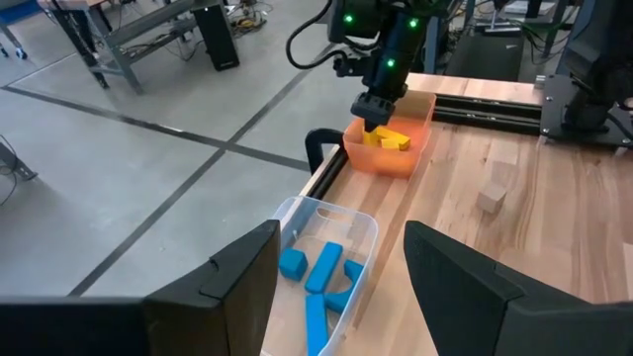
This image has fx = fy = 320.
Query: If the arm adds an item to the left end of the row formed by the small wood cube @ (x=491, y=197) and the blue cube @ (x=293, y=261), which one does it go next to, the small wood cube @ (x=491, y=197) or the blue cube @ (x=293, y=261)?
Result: the blue cube
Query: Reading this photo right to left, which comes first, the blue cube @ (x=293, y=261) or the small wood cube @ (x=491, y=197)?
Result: the small wood cube
